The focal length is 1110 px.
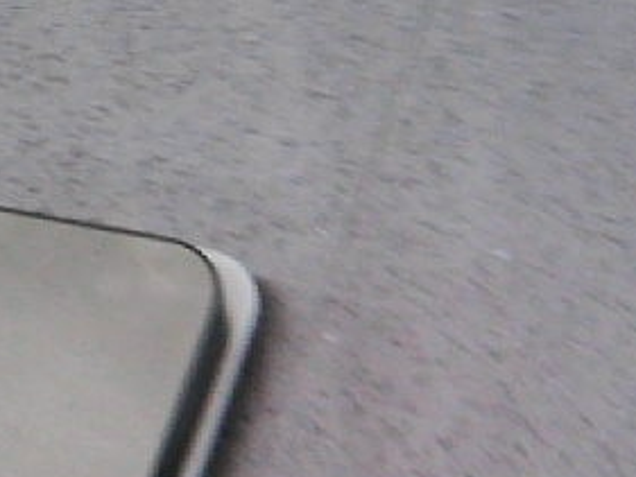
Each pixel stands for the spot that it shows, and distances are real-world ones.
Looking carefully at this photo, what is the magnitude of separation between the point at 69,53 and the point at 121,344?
0.529ft

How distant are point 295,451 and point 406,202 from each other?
0.10m

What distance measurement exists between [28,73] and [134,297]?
5.64 inches

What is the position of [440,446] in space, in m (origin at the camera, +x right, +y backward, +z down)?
(0.036, -0.327, 0.062)

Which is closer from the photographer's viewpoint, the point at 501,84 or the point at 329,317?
the point at 329,317

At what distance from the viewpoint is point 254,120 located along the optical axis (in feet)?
1.33

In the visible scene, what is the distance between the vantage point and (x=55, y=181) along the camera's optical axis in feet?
1.29

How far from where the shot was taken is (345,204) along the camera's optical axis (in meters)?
0.38

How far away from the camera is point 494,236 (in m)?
0.37

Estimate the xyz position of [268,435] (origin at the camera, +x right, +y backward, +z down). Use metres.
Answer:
(-0.015, -0.332, 0.059)

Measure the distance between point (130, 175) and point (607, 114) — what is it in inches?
6.71

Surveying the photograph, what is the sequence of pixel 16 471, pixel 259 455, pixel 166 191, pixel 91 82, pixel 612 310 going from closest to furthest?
pixel 16 471 → pixel 259 455 → pixel 612 310 → pixel 166 191 → pixel 91 82

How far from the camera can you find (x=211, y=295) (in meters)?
0.32

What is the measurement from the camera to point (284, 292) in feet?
1.19

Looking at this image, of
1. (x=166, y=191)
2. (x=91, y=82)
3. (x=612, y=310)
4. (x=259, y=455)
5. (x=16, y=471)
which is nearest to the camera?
(x=16, y=471)

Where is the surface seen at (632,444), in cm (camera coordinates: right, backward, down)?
(9.3, -32.4, 6.1)

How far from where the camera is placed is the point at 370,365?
0.34 meters

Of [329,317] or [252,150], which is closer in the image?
[329,317]

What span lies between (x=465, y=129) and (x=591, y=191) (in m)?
0.05

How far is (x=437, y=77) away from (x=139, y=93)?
11.0cm

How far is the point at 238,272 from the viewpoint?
34.3 centimetres

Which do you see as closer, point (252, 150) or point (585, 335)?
point (585, 335)

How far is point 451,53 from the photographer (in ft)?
1.39
